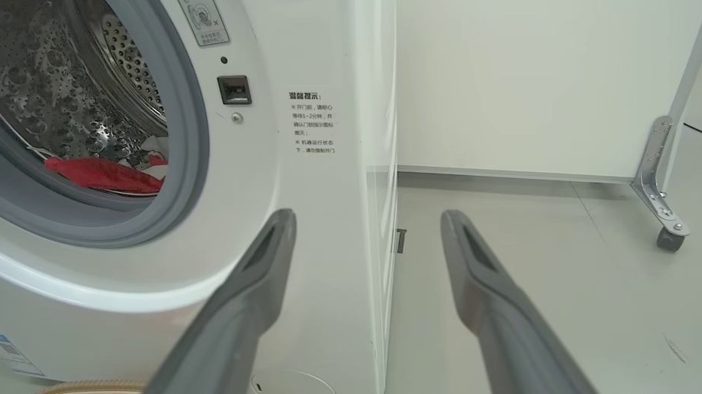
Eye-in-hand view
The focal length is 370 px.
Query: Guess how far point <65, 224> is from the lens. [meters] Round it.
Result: 0.36
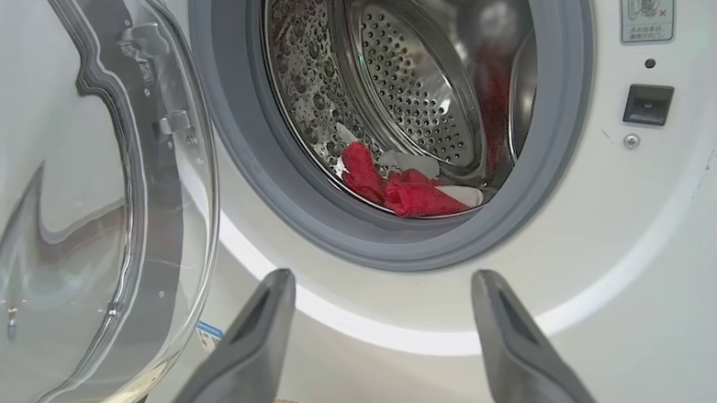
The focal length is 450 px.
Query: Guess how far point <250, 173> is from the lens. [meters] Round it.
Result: 0.41
